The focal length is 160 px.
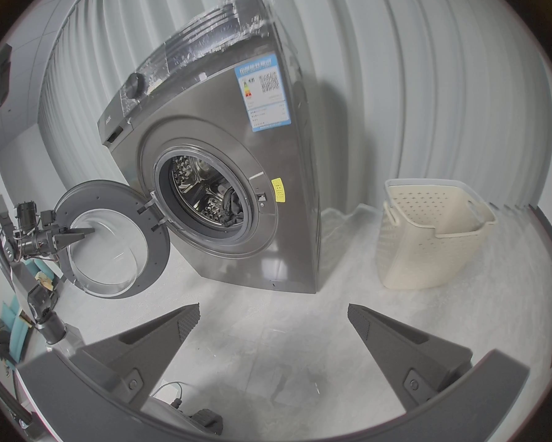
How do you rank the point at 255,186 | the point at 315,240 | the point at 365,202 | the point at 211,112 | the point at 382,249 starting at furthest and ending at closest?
the point at 365,202
the point at 382,249
the point at 315,240
the point at 255,186
the point at 211,112

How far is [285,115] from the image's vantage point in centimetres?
22.7

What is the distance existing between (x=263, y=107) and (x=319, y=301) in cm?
63.9

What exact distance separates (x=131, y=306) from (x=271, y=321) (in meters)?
0.913

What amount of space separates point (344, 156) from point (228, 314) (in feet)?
2.956

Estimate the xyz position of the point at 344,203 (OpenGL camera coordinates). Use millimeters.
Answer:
(395, 103, -884)

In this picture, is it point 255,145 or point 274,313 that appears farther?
point 274,313

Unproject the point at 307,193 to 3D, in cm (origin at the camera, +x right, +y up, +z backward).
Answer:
(6.3, 5.6, -31.8)

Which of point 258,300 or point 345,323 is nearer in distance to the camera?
point 345,323

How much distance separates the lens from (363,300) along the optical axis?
0.532 meters

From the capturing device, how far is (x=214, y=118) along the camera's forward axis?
9.82 inches

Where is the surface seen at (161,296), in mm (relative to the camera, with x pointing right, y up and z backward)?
(-653, -430, -736)

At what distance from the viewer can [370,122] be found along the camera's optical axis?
63.5 cm

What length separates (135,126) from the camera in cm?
27.3

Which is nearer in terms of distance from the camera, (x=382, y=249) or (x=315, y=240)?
(x=315, y=240)

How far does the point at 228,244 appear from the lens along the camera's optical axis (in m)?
0.505

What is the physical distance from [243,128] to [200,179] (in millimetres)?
516

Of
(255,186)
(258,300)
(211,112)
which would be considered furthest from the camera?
(258,300)

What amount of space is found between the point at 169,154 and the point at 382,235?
0.725 metres

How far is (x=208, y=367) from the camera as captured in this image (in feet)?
1.424

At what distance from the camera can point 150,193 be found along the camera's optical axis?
437 millimetres

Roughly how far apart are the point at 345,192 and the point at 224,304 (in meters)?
0.832

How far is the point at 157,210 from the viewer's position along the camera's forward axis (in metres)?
0.464
